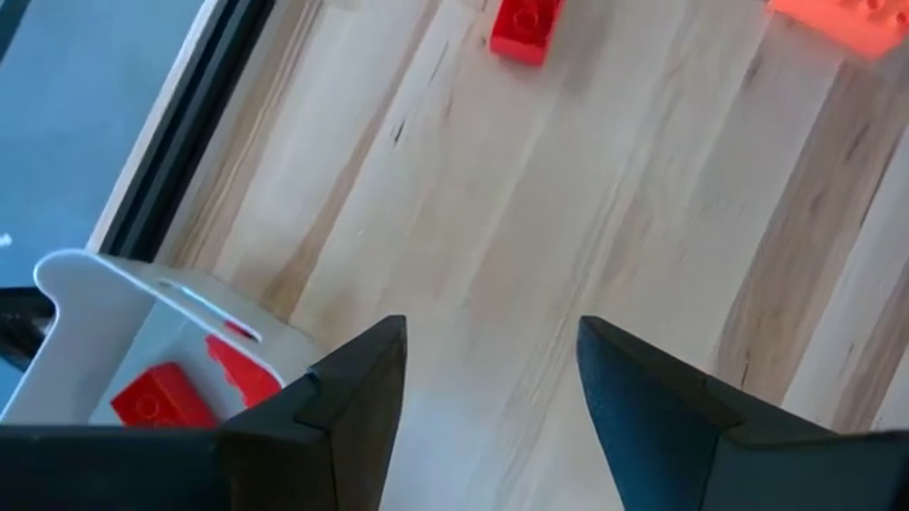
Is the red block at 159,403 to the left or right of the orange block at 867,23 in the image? left
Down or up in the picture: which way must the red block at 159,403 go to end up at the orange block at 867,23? up
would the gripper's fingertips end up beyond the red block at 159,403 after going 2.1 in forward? No
